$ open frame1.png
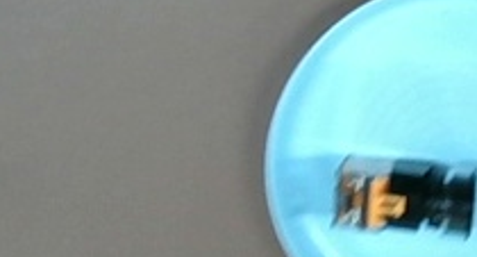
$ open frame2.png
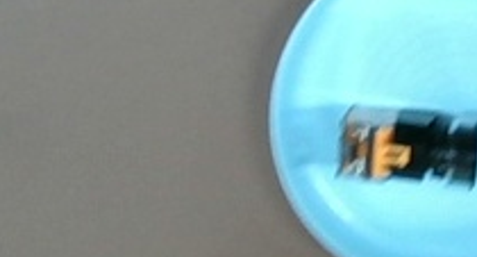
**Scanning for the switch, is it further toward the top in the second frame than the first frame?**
yes

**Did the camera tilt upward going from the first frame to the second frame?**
no

